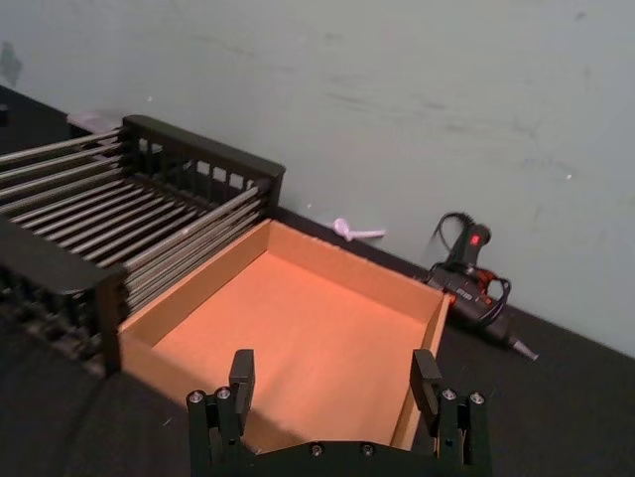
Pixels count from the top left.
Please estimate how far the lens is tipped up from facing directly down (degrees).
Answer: 59
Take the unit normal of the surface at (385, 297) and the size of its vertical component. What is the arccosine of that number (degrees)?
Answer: 85
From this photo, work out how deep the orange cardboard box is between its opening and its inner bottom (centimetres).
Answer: 3.8
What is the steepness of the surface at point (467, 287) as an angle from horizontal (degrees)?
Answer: 33
